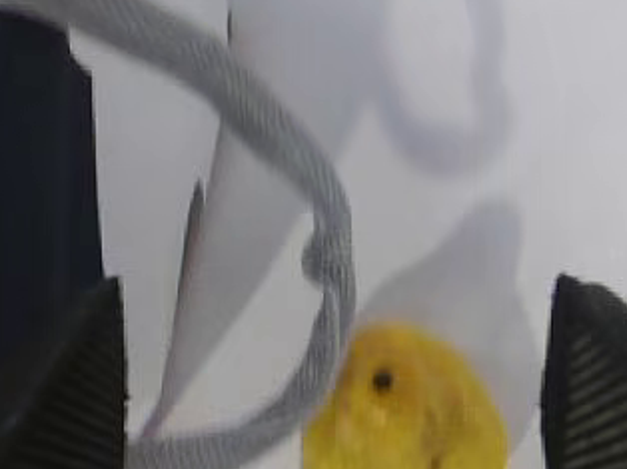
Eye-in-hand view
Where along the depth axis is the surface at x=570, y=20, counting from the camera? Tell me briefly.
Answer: Seen from the camera, the surface at x=570, y=20 lies at a depth of 0.410 meters.
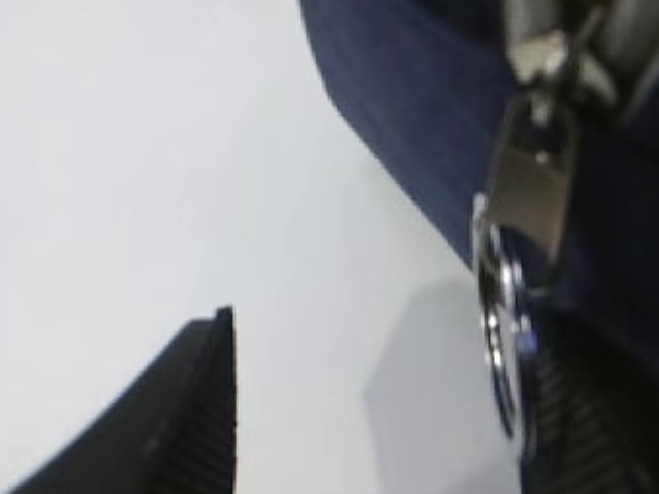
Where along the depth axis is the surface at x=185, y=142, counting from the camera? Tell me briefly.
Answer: Seen from the camera, the surface at x=185, y=142 lies at a depth of 0.198 meters.
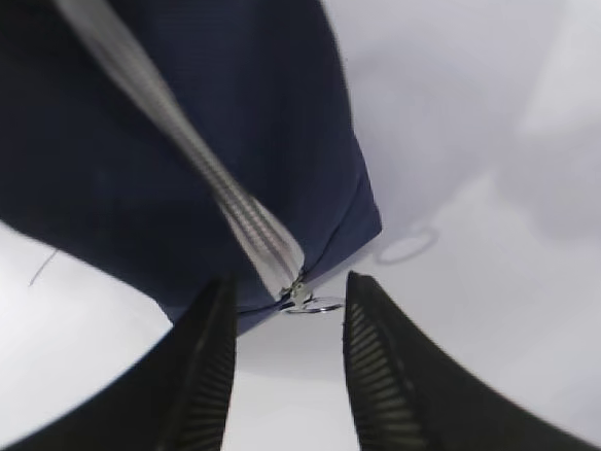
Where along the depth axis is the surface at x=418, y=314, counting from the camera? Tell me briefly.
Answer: Seen from the camera, the surface at x=418, y=314 lies at a depth of 0.285 meters.
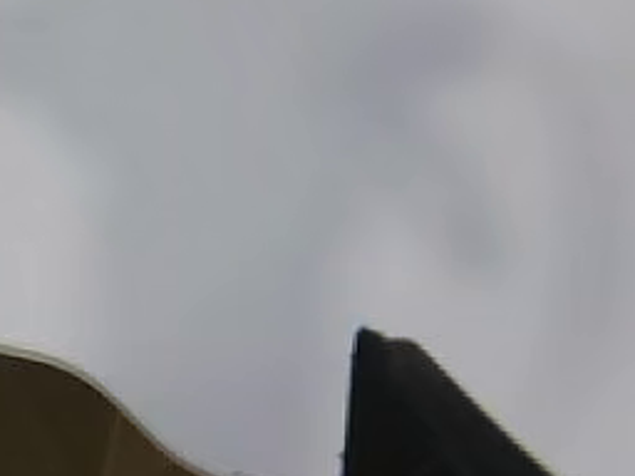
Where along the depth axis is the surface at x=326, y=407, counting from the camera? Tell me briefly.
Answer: Seen from the camera, the surface at x=326, y=407 lies at a depth of 0.369 meters.
